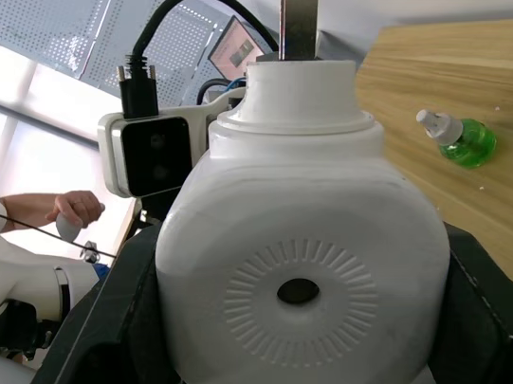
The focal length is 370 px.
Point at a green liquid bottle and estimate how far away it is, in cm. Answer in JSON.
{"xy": [467, 140], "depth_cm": 34.7}
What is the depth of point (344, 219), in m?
0.065
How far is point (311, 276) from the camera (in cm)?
7.0
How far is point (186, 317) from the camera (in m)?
0.070
